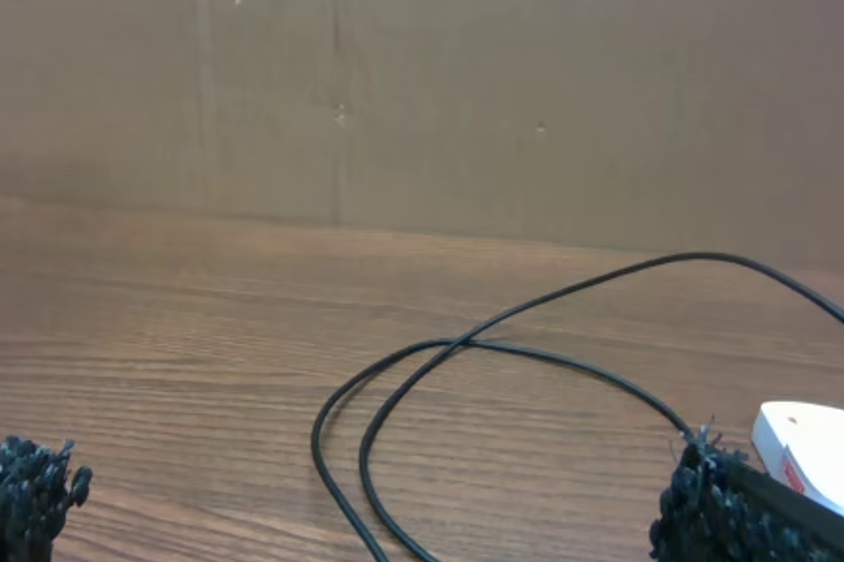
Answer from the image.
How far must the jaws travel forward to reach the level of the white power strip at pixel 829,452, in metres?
0.152 m
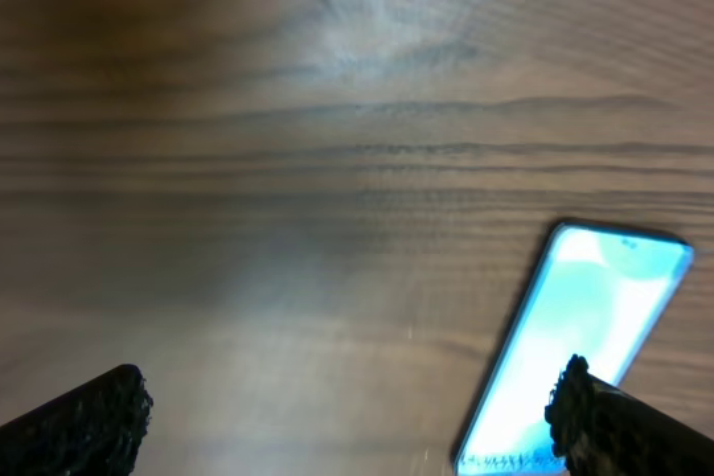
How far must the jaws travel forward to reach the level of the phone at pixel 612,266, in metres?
0.097 m
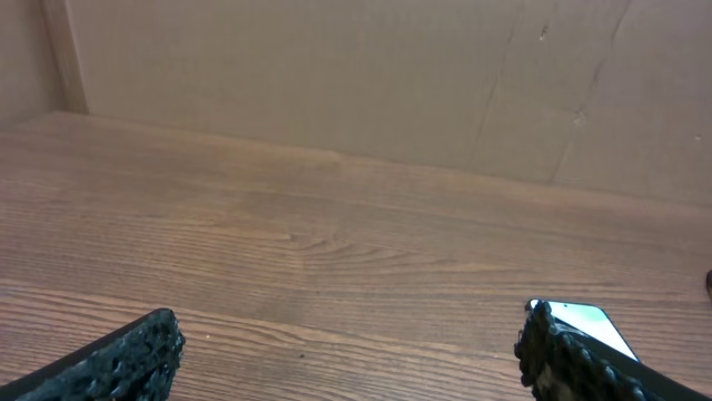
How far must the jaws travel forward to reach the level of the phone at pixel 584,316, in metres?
0.187 m
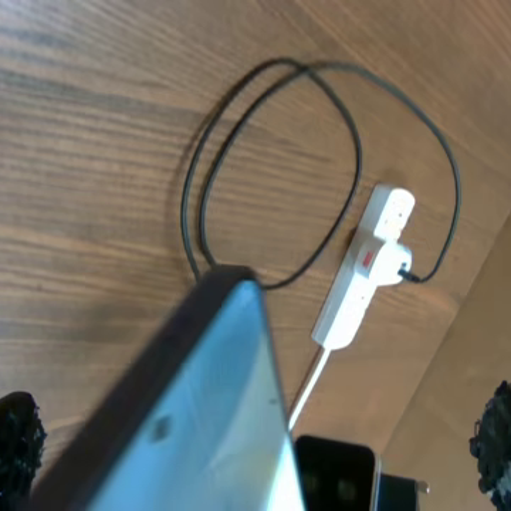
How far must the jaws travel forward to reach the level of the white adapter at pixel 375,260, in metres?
0.375 m
